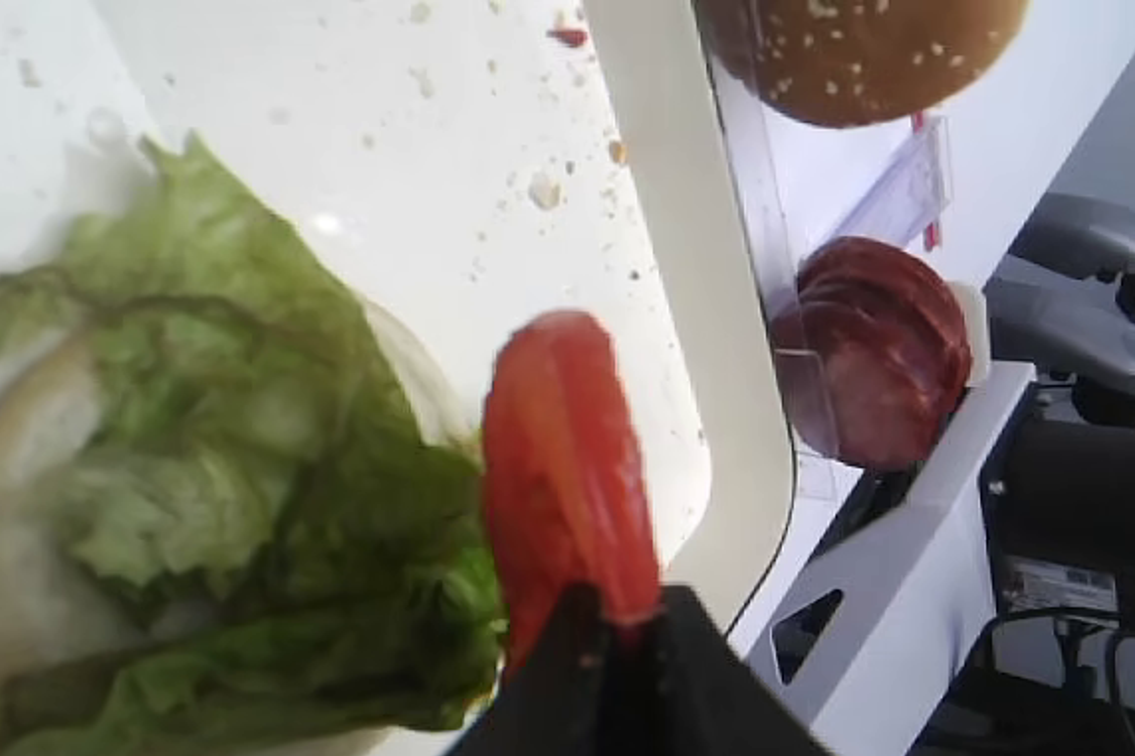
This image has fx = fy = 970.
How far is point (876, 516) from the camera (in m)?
0.46
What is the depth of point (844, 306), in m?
0.28
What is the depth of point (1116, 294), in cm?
121.2
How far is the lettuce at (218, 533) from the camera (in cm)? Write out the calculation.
Real span ≈ 8.8 cm
Edge pixels: (156, 146), (253, 749)
Span in the image = √((253 − 156)² + (749 − 146)²) = 611 px
Depth = focal length × real span ÷ span in the image = 970 × 8.8 ÷ 611 = 14.0 cm
